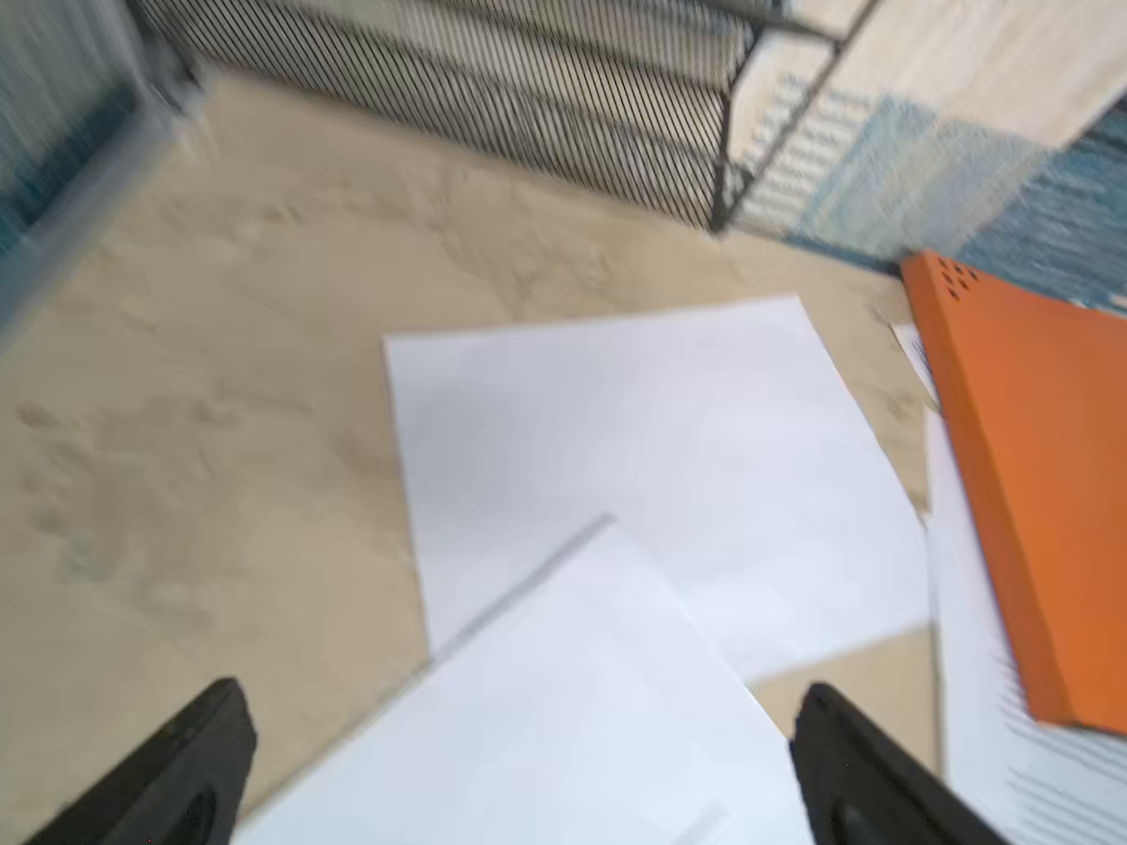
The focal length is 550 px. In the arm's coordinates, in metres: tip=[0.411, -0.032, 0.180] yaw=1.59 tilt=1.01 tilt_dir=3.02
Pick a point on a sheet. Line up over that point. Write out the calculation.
Sheet: pixel (688, 421)
Going straight down, the gripper lands at: (449, 737)
Gap right in the picture ≈ 0.134 m
Gap up in the picture ≈ 0.155 m
Picture right, in the arm's axes = (cos(yaw), sin(yaw)) = (cos(1.59), sin(1.59)) = (-0.019, 1.000)
Picture up, in the arm's axes = (-sin(yaw), cos(yaw)) = (-1.000, -0.019)
Move = gap right × picture right + gap up × picture up = 0.134 × (-0.019, 1.000) + 0.155 × (-1.000, -0.019) = (-0.158, 0.131) m
New position = tip + move = (0.411, -0.032) + (-0.158, 0.131) = (0.253, 0.099) m
Distance to move = √((-0.158)² + 0.131²) = 0.205 m
Lined up before moving (within 0.02 m)? 0.205 ≥ 0.02, so no
